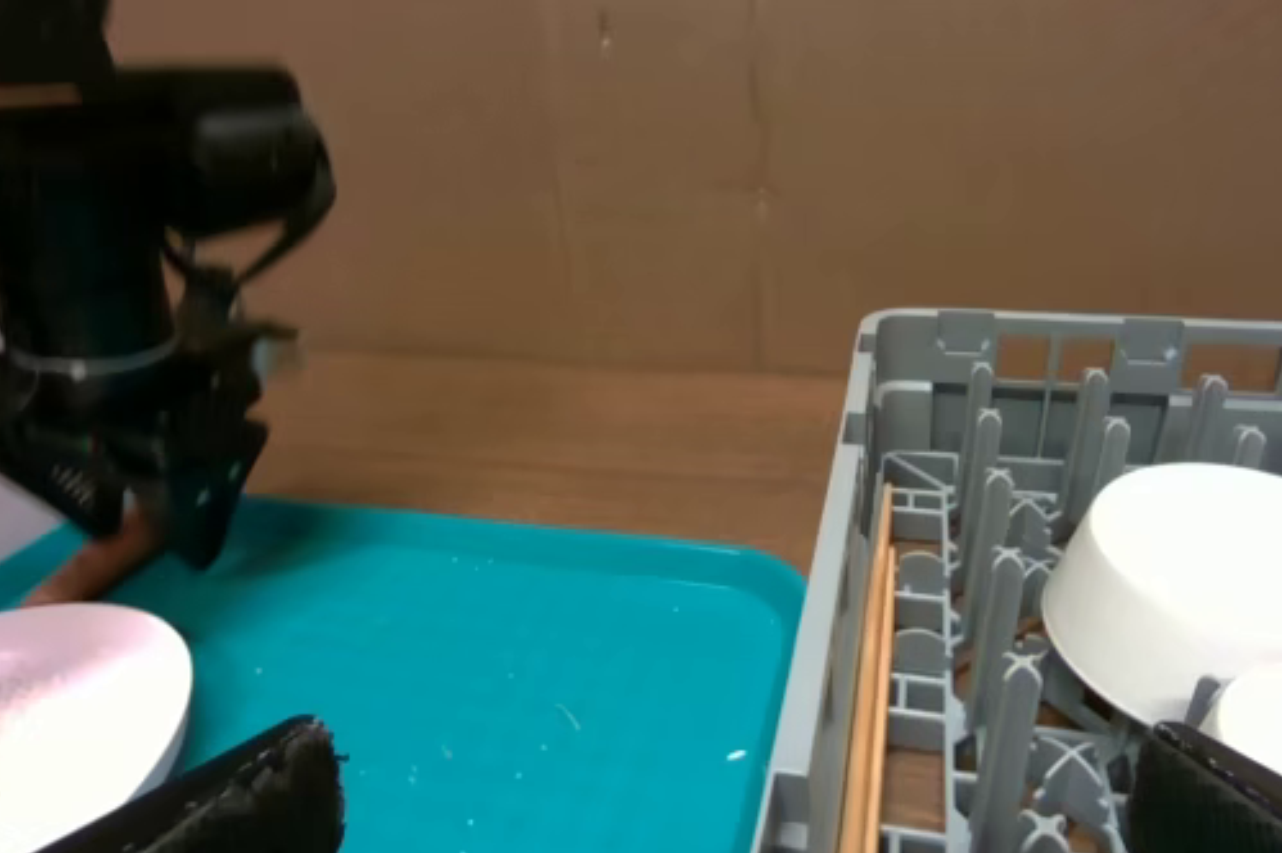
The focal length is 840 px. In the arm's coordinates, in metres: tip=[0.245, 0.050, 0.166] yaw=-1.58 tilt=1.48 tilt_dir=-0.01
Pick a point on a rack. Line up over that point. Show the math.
Rack: at (949, 348)
Going straight down, the gripper lands: below the picture
Gap right in the picture ≈ 0.112 m
Gap up in the picture ≈ 0.353 m
Picture right, in the arm's axes = (cos(yaw), sin(yaw)) = (cos(-1.58), sin(-1.58)) = (-0.009, -1.000)
Picture up, in the arm's axes = (-sin(yaw), cos(yaw)) = (1.000, -0.009)
Move = gap right × picture right + gap up × picture up = 0.112 × (-0.009, -1.000) + 0.353 × (1.000, -0.009) = (0.352, -0.115) m
Target = tip + move = (0.245, 0.050) + (0.352, -0.115) = (0.597, -0.065) m
Length of the move = √(0.352² + (-0.115)²) = 0.370 m
Lined up to begin with (within 0.02 m)? 0.370 ≥ 0.02, so no
